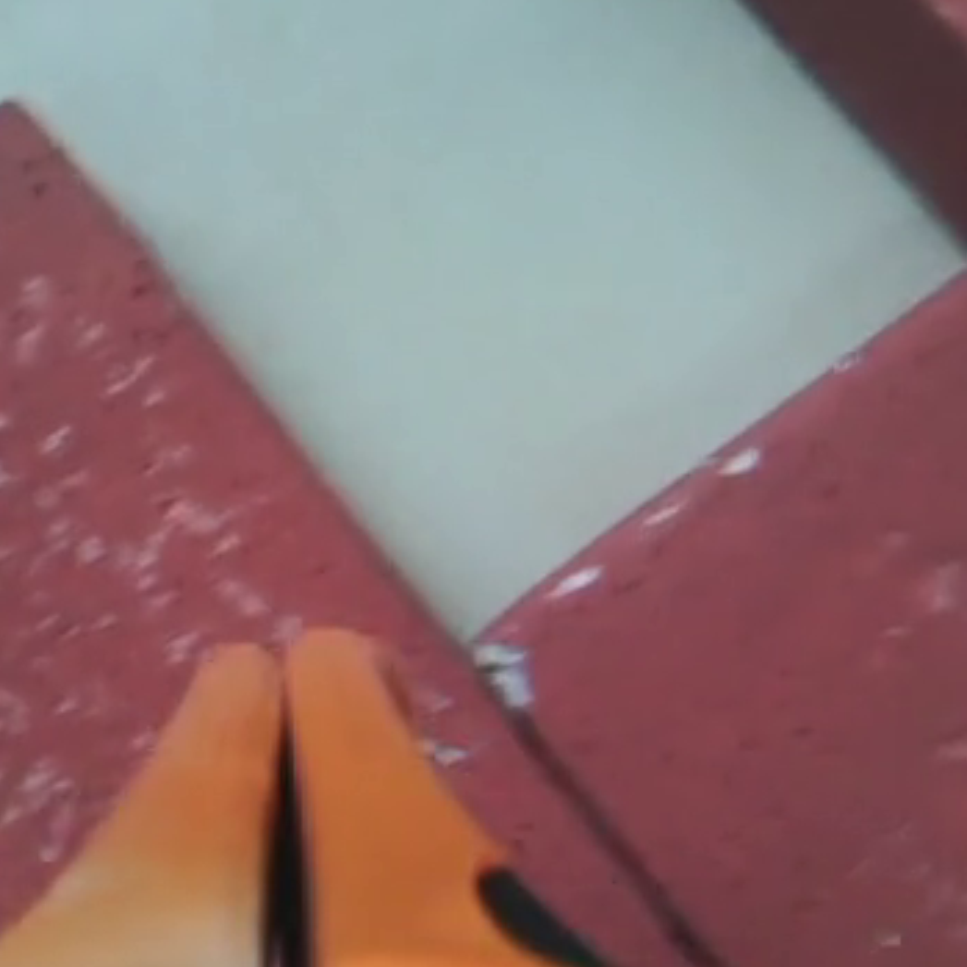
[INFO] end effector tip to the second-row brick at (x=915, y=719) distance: 11.7 centimetres
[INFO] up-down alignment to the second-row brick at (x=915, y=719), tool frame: 4.1 centimetres down
